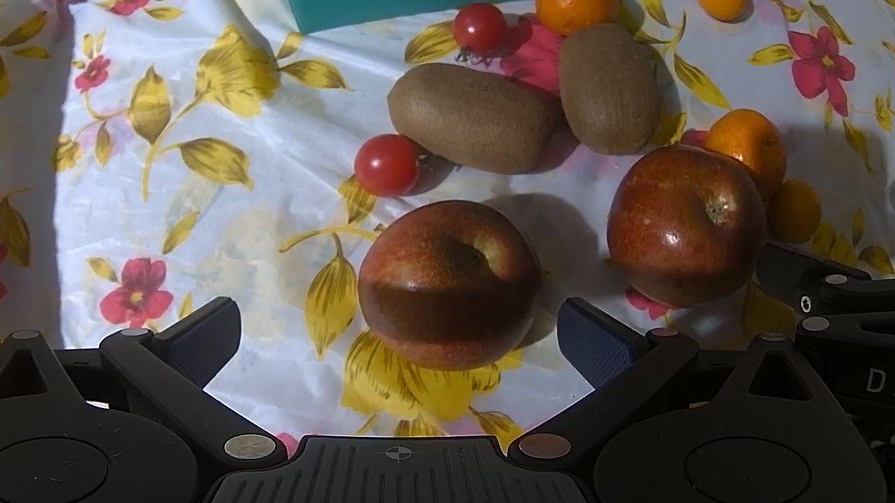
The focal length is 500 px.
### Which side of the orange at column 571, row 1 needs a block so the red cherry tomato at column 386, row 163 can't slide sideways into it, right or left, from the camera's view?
Left.

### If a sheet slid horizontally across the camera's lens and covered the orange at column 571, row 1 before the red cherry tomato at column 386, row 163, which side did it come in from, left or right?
Right.

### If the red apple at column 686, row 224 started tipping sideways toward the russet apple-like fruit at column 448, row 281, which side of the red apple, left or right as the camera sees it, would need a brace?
Left.

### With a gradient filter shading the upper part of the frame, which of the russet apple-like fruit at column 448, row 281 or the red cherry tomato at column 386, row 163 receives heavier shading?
The red cherry tomato.

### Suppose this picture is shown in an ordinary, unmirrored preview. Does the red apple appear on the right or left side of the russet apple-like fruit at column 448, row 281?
Right.

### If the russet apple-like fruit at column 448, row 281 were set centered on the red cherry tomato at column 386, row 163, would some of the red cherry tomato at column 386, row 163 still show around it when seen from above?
No.

